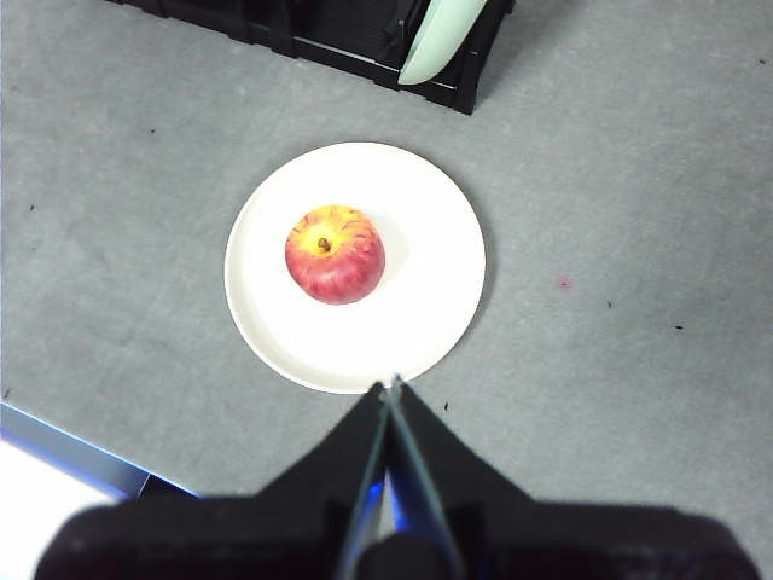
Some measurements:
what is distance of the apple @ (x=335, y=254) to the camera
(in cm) 38.4
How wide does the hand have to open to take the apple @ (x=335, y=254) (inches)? 2.7
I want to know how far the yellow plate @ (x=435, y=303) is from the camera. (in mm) 434
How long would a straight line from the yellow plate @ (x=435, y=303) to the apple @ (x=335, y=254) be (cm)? 9.7
